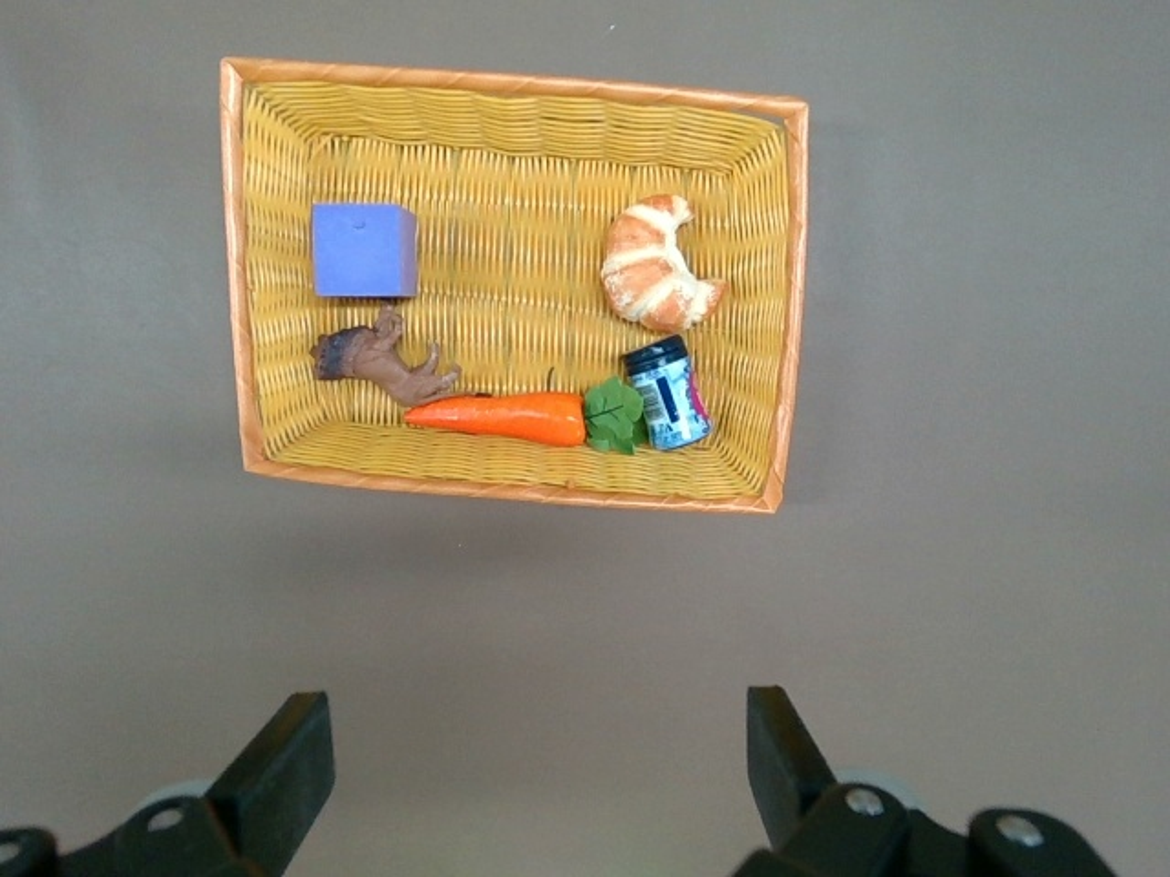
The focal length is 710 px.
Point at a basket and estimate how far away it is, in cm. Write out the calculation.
Location: (518, 169)
Endpoints: (229, 270), (801, 304)
Size in pixels = √((801 − 229)² + (304 − 270)²) = 573 px
Actual size ≈ 39.5 cm
Distance from the camera = focal length × actual size / size in pixels = 710 × 39.5 / 573 = 48.9 cm
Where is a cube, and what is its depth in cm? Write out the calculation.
Location: (362, 242)
Endpoints: (313, 250), (414, 250)
Size in pixels = 414 − 313 = 101 px
Actual size ≈ 6.8 cm
Distance from the camera = focal length × actual size / size in pixels = 710 × 6.8 / 101 = 47.8 cm
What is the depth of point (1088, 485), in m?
0.571
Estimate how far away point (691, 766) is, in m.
0.615
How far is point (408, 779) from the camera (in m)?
0.619
